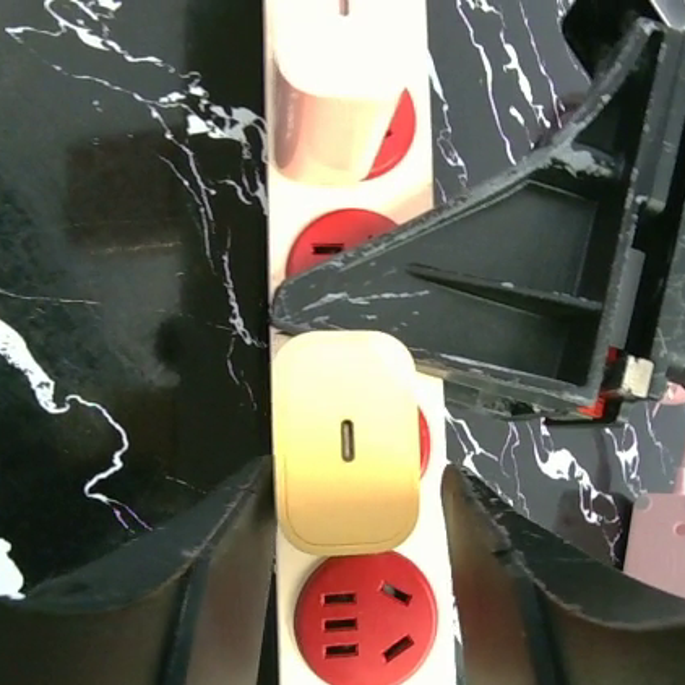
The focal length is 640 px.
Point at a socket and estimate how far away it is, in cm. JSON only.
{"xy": [366, 607], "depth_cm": 15.8}
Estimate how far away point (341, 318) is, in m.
0.157
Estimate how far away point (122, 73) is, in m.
0.169
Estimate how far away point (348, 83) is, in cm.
12.7
